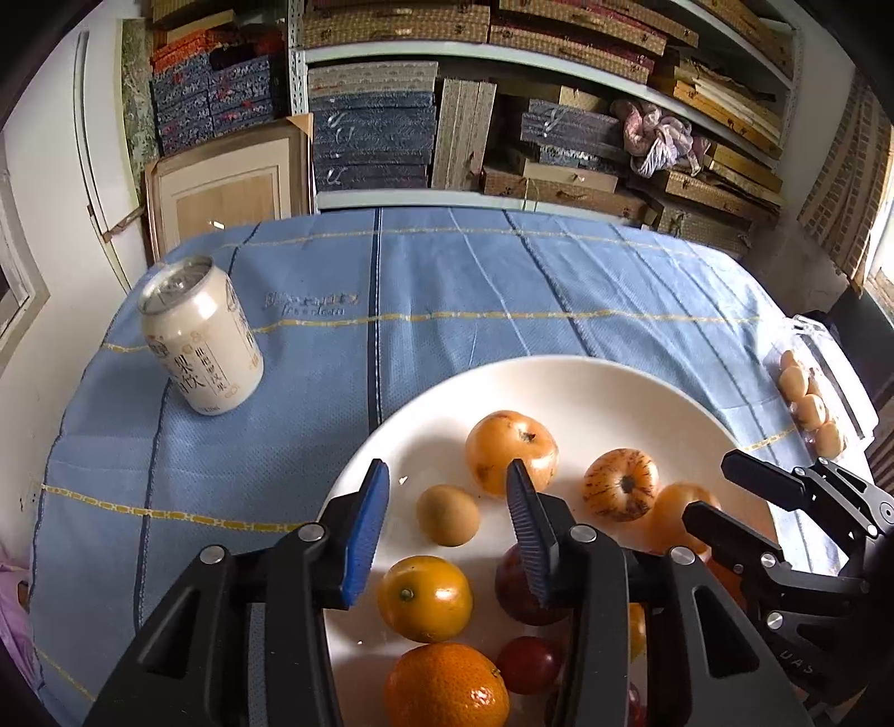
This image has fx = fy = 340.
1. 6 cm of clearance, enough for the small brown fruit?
yes
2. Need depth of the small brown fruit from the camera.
Maybe 13.8 cm.
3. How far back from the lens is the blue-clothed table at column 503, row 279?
The camera is 30.8 cm from the blue-clothed table.
